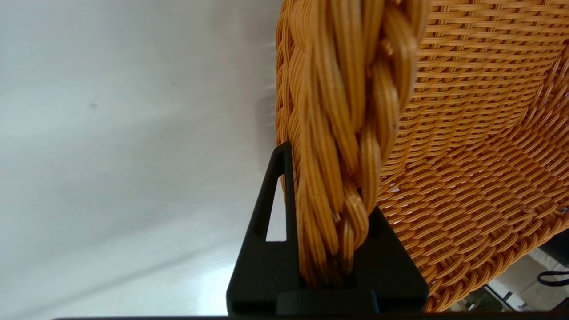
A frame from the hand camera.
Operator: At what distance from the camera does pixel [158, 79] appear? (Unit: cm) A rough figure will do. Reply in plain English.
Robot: The estimated depth of pixel [158, 79] from the camera is 13 cm.
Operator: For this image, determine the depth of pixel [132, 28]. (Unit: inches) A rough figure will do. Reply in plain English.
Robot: Pixel [132, 28] is at a depth of 5 in.
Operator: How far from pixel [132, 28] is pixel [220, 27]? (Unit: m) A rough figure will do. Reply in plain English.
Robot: The real-world distance between pixel [220, 27] and pixel [132, 28] is approximately 0.04 m.
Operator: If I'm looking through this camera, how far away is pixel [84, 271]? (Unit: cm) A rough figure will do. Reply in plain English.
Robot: Pixel [84, 271] lies at roughly 17 cm from the camera.
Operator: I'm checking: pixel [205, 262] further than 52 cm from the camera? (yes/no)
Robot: No.
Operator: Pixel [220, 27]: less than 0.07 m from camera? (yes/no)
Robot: No.
